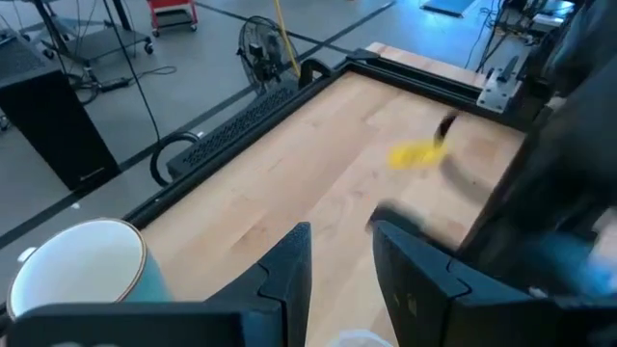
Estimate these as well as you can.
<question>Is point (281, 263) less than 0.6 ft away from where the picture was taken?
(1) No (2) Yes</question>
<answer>2</answer>
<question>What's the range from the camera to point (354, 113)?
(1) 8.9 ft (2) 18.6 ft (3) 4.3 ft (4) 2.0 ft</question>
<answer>4</answer>
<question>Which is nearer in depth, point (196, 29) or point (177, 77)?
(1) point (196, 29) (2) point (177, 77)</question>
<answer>2</answer>
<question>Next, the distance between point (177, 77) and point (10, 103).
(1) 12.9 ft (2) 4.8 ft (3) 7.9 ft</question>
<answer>2</answer>
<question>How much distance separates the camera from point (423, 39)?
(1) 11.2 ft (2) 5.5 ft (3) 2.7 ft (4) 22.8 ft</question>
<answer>1</answer>
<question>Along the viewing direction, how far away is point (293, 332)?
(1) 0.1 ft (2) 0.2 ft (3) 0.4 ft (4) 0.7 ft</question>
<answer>2</answer>
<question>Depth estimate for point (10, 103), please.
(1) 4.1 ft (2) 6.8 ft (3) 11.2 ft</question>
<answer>1</answer>
